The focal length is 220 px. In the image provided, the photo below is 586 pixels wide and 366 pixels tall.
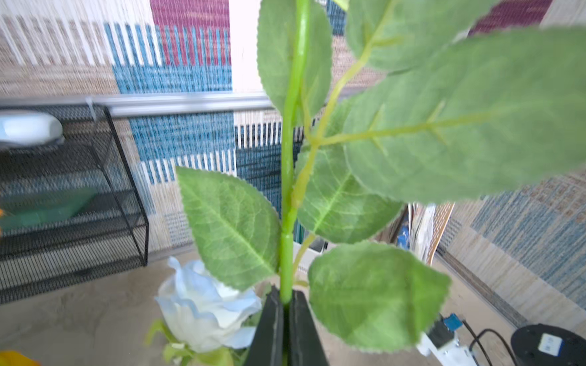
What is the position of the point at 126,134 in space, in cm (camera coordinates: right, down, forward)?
(-33.6, -9.2, 43.9)

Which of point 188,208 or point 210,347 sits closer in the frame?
point 188,208

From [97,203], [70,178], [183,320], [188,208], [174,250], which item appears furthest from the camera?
[174,250]

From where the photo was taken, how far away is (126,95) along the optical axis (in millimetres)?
387

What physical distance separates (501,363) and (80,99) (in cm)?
91.3

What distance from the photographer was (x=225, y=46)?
0.44m

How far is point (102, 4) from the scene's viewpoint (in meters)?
0.33

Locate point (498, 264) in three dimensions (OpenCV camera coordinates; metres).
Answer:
(0.529, 0.197, 0.595)

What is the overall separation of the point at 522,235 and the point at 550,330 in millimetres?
415

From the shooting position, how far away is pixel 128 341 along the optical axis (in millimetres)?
436

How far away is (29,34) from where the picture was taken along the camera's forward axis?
0.31 meters

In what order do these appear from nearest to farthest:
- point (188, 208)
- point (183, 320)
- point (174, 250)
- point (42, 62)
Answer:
point (188, 208) → point (183, 320) → point (42, 62) → point (174, 250)

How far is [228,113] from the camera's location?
0.51 m

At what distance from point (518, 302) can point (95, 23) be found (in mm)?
1028

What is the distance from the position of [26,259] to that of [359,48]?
73.4 cm

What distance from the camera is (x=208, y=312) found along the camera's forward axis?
0.14 meters

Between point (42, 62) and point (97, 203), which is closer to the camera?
point (42, 62)

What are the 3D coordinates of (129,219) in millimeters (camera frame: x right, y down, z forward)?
(-389, 80, 525)

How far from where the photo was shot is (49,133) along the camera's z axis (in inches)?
11.95

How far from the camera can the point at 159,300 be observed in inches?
6.09

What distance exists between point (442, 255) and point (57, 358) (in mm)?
945

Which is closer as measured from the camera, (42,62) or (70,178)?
(42,62)
